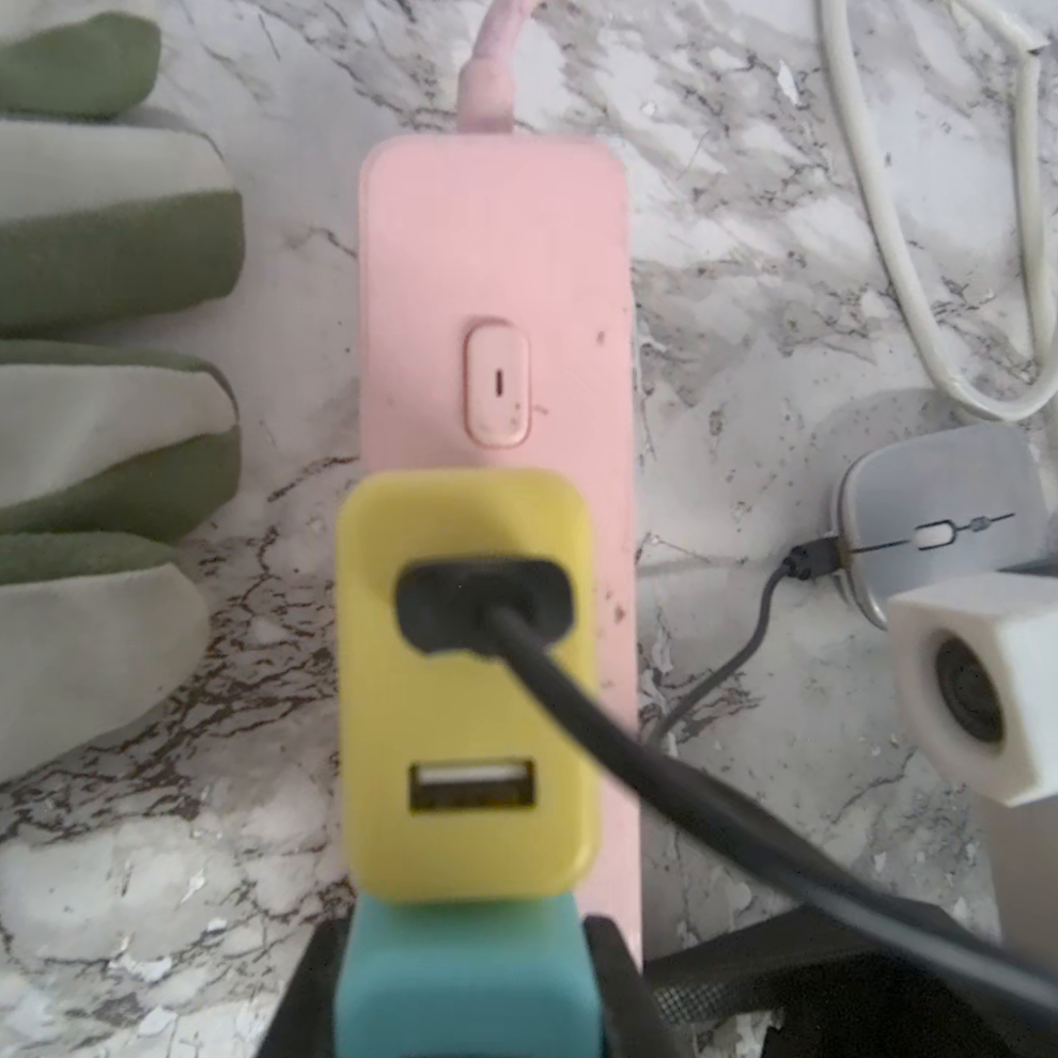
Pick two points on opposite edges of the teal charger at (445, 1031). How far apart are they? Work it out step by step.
Actual size ≈ 2.5 cm
Opposite edges: (333, 1031), (601, 1031)
Size in the image = 601 - 333 = 268 px
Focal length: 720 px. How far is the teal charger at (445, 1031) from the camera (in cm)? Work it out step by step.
Distance from the camera = focal length * actual size / size in the image = 720 * 2.5 / 268 = 6.7 cm
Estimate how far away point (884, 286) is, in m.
0.25
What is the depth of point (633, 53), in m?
0.20
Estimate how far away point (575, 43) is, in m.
0.19
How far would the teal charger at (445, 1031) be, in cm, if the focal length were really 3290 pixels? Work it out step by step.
Distance from the camera = focal length * actual size / size in the image = 3290 * 2.5 / 268 = 30.7 cm
